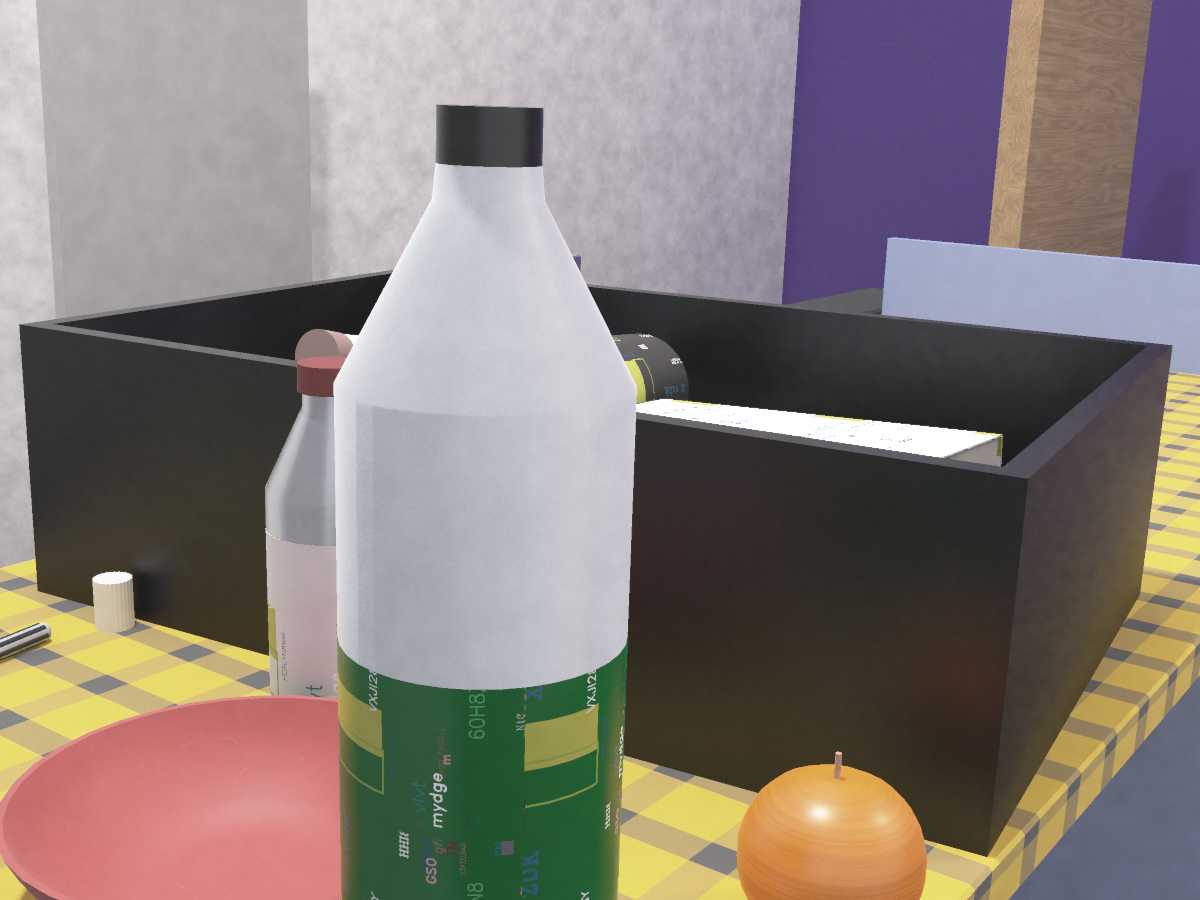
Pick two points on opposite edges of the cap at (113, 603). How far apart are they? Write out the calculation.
Physical size ≈ 3.5 cm
Edge pixels: (112, 572), (115, 631)
Apparent size = sqrt((115 - 112)^2 + (631 - 572)^2) = 59 px
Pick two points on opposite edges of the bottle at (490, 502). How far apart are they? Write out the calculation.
Physical size ≈ 8.5 cm
Edge pixels: (335, 502), (632, 502)
Apparent size = 632 - 335 = 297 px
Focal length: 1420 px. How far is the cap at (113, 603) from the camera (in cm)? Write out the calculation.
Depth = focal length * physical size / apparent size = 1420 * 3.5 / 59 = 84.2 cm
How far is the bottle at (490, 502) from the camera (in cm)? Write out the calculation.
Depth = focal length * physical size / apparent size = 1420 * 8.5 / 297 = 40.6 cm
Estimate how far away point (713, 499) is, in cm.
64.4
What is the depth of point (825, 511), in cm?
61.8
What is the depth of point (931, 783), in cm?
61.9
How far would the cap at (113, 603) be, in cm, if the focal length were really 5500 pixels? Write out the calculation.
Depth = focal length * physical size / apparent size = 5500 * 3.5 / 59 = 326.3 cm
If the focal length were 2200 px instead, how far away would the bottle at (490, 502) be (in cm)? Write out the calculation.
Depth = focal length * physical size / apparent size = 2200 * 8.5 / 297 = 63.0 cm
